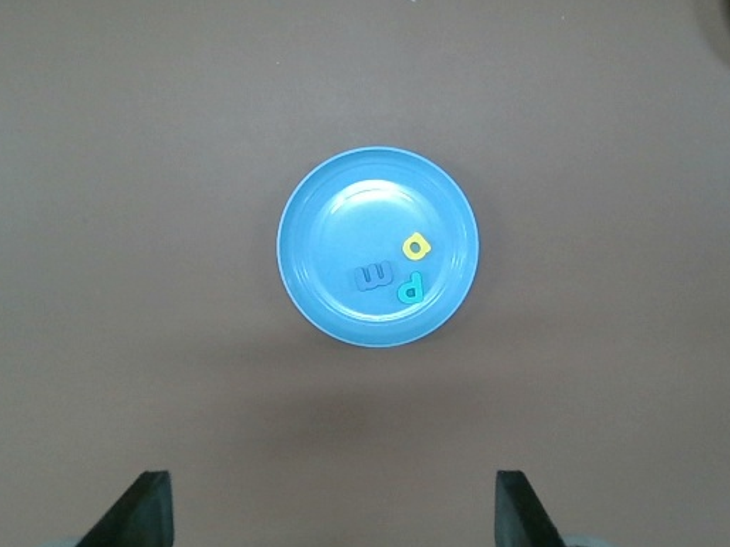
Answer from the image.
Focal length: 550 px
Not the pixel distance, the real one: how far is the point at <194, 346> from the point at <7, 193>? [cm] 24.3
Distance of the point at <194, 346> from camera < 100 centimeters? Yes.
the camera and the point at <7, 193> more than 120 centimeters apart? No.
